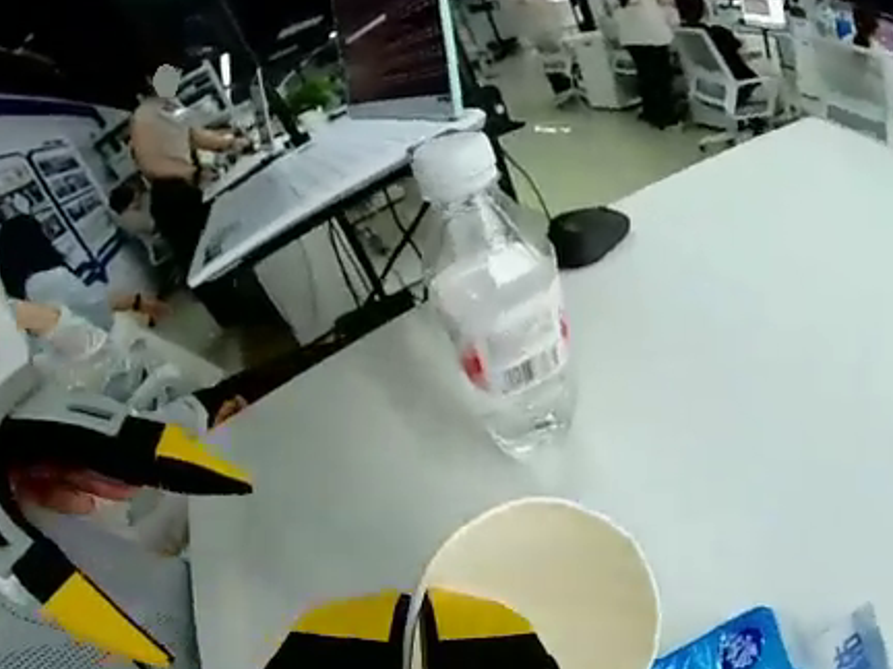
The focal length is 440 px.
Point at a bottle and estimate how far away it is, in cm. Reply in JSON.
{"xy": [493, 277], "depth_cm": 16.4}
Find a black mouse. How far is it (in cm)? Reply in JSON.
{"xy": [583, 236], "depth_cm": 34.5}
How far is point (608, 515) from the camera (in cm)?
20.3
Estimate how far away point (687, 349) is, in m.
0.25
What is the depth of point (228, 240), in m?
0.32
